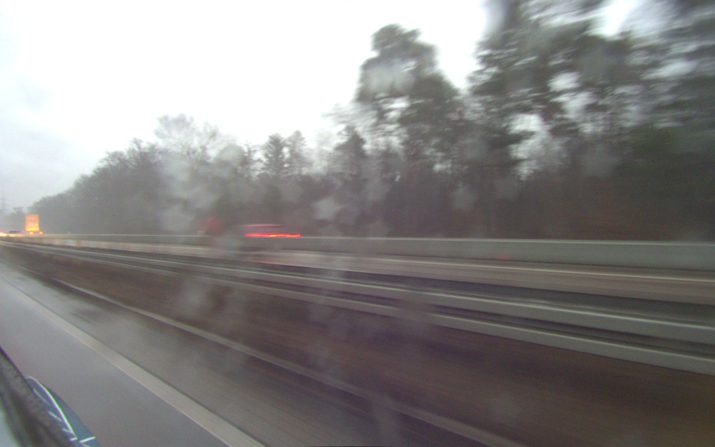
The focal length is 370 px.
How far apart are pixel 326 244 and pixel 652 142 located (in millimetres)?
23546

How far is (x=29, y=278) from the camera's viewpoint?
40.8 ft

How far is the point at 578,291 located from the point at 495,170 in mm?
45315

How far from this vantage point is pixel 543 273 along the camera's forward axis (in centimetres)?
305

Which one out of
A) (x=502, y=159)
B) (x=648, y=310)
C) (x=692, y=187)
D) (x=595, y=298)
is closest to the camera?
(x=648, y=310)

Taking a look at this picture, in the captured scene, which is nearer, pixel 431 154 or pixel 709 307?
pixel 709 307

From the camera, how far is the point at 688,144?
67.9 ft

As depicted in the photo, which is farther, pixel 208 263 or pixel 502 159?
pixel 502 159

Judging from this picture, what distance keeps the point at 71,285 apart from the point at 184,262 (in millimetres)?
3619

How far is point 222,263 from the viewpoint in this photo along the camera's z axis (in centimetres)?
733

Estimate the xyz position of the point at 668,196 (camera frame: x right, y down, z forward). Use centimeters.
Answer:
(1810, -145, 2126)

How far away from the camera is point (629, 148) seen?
22215 millimetres

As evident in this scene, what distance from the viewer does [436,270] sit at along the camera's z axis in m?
3.80

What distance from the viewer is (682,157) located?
803 inches

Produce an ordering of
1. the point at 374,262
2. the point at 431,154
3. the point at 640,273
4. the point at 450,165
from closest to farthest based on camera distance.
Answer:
the point at 640,273, the point at 374,262, the point at 431,154, the point at 450,165

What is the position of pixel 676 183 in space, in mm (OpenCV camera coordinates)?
(18259, -2136, 20940)

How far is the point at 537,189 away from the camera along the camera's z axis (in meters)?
29.3

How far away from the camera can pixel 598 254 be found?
114 inches

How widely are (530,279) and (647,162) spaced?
24.3 meters

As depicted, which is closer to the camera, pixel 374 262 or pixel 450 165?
pixel 374 262

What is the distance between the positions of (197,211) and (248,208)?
96.1 feet

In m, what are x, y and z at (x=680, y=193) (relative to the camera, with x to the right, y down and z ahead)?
(18.50, -1.54, 20.93)

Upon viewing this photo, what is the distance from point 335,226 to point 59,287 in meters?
9.25
